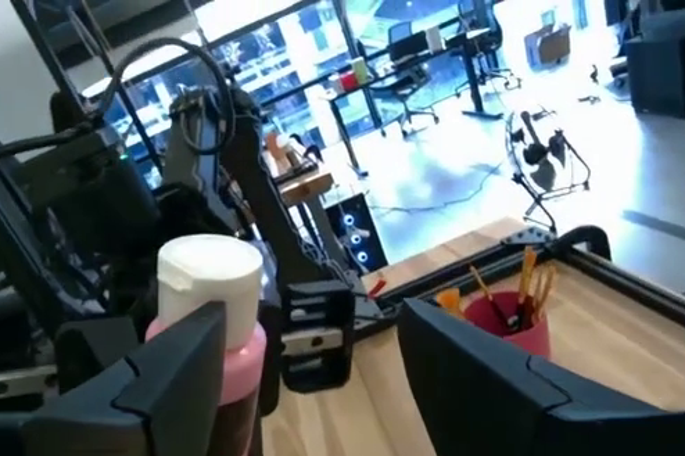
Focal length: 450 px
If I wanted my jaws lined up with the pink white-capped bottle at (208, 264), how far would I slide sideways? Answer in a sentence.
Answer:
The left/right gap between the gripper fingers and the pink white-capped bottle at (208, 264) measures 0.027 metres left.
